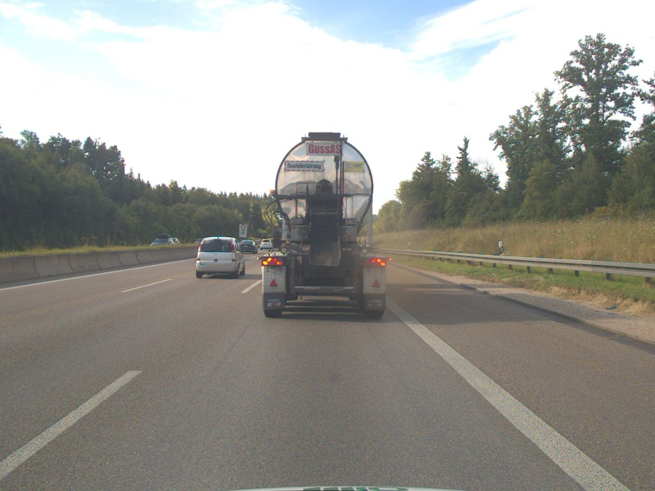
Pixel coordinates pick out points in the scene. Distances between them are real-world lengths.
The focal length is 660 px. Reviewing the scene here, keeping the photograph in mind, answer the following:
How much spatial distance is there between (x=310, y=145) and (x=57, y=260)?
1729 centimetres

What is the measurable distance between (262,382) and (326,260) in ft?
17.9

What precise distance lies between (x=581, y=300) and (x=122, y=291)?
1266 centimetres

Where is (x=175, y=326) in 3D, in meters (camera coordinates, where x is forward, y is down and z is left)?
(11.57, 1.35, 2.66)

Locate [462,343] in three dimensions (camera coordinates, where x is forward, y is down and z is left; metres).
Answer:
(9.97, 1.40, -2.04)

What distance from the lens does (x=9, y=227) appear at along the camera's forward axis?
2741 inches

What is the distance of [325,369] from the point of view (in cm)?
785

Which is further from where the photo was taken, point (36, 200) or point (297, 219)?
point (36, 200)

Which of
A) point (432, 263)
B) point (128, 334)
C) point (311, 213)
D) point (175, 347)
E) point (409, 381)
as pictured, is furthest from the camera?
point (432, 263)

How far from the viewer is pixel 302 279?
12.6 metres

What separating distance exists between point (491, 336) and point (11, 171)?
68.3m

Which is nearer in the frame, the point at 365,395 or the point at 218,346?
the point at 365,395

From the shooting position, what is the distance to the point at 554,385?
711 centimetres

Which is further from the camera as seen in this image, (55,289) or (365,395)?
(55,289)

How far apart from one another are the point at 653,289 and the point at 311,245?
8.20 metres

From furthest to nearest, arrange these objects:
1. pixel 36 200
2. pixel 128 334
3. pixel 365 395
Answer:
1. pixel 36 200
2. pixel 128 334
3. pixel 365 395

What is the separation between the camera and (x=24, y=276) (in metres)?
23.2

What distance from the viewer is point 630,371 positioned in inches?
312

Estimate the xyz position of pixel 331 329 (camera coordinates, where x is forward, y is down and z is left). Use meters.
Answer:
(11.41, 1.38, -0.07)

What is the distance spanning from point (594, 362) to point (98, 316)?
9.13 metres

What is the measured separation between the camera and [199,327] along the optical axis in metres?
11.4

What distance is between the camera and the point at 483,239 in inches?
1653

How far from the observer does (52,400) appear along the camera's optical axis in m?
6.28
